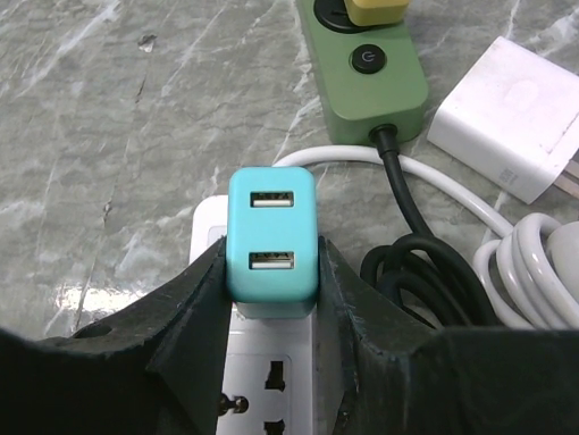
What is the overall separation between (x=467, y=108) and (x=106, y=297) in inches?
7.22

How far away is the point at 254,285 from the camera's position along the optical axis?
12.6cm

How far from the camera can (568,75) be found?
0.190 m

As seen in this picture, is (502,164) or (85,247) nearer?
(502,164)

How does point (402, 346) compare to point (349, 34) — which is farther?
point (349, 34)

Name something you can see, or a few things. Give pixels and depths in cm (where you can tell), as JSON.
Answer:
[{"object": "coiled white cable", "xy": [533, 268]}, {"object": "green power strip", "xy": [355, 41], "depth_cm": 21.1}, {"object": "white charger", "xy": [519, 118], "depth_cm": 18.5}, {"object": "white power strip", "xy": [265, 427], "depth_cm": 15.8}, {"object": "black cable", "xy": [429, 269]}, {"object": "teal two-port USB plug", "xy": [271, 225], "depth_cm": 13.0}]

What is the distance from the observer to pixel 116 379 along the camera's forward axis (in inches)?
2.23

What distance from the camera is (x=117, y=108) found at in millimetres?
245

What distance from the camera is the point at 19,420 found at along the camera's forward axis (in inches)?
1.70

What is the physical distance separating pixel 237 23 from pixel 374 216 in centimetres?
14.2

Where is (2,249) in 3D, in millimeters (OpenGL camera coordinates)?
(-143, -16, -222)

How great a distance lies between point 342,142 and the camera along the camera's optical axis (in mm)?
217

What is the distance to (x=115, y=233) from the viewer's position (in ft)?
0.718

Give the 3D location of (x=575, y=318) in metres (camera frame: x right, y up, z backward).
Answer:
(0.098, -0.034, -0.152)

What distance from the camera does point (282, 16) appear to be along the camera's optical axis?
0.839 ft

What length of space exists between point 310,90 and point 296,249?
133mm

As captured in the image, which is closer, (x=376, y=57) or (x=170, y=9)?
(x=376, y=57)

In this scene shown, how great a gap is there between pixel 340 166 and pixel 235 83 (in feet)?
0.251
